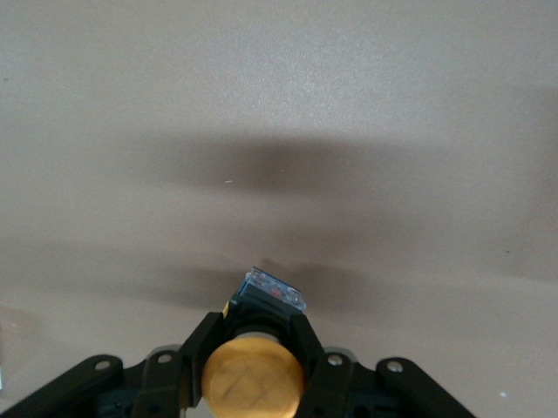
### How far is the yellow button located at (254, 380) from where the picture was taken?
125mm.

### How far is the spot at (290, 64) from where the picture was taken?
189mm.

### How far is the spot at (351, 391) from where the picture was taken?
105mm.

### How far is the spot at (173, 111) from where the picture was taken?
199mm.

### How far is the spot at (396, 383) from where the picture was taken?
101mm.

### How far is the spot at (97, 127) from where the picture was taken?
204mm.

